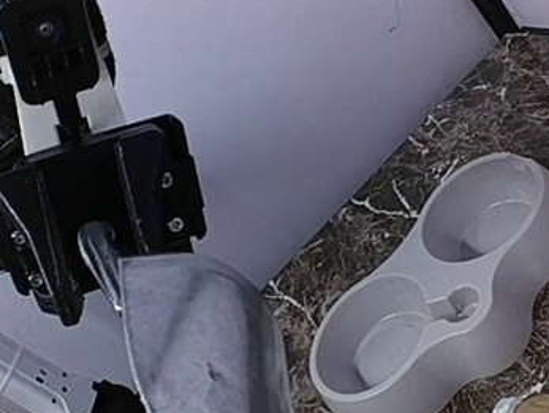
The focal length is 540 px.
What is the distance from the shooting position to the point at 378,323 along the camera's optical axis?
52.3 centimetres

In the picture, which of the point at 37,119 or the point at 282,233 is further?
the point at 282,233

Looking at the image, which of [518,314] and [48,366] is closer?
[518,314]

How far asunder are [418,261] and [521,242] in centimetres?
10.3

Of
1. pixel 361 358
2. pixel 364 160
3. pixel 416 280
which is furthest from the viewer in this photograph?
pixel 364 160

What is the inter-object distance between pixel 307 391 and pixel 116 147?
408 mm

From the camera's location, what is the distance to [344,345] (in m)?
0.518

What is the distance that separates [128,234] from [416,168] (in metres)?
0.505

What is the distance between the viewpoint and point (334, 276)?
652 mm

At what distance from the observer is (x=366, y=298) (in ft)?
1.700

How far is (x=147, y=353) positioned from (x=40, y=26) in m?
0.158

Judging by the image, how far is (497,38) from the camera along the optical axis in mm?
785

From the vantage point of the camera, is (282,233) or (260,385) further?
(282,233)

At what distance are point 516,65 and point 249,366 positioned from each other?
2.258 feet

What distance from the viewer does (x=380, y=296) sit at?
514mm

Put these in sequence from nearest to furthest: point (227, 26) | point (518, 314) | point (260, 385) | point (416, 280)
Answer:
1. point (260, 385)
2. point (518, 314)
3. point (416, 280)
4. point (227, 26)

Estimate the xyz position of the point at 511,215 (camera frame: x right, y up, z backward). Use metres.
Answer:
(0.231, -0.007, -0.495)

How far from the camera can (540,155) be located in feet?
1.713

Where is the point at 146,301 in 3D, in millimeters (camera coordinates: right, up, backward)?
(-27, -20, -111)

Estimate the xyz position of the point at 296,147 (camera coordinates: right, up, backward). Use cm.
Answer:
(3.1, 8.2, -75.4)

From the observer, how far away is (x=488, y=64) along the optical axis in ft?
2.346

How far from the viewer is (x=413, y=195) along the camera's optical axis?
64.4 cm

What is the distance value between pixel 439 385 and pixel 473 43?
1.872 ft
